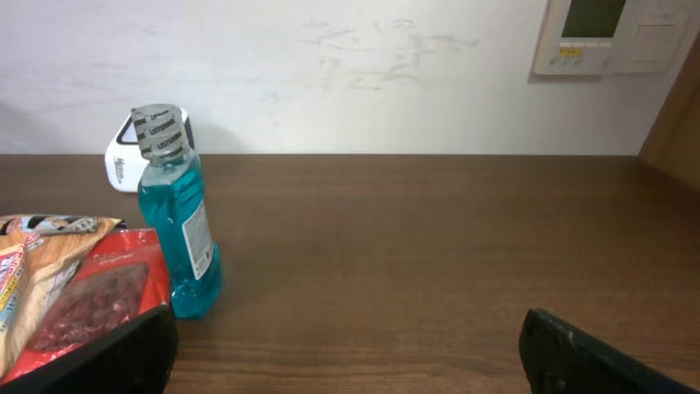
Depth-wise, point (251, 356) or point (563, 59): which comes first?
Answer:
Point (251, 356).
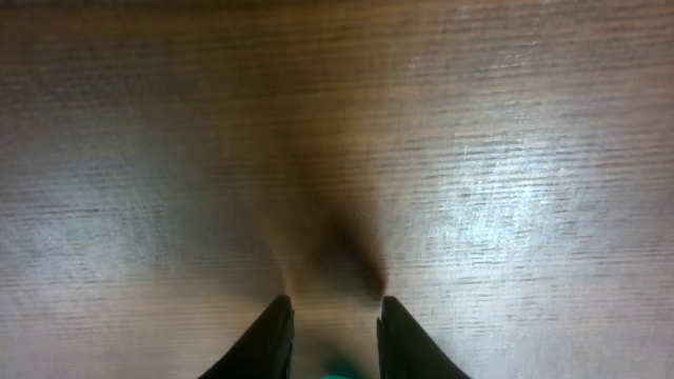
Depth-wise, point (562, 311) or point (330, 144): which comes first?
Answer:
Point (330, 144).
